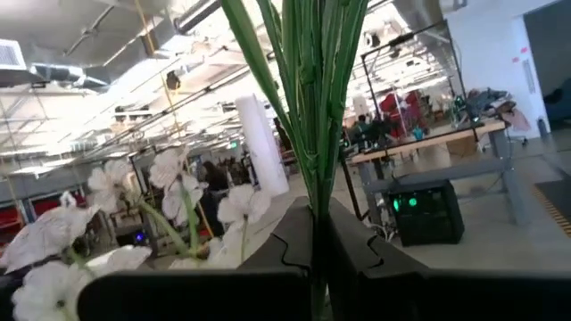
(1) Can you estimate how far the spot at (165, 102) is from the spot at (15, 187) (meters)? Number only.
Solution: 2.26
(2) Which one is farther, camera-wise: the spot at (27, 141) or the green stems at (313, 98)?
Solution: spot at (27, 141)
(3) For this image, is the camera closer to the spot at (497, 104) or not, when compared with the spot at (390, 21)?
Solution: yes
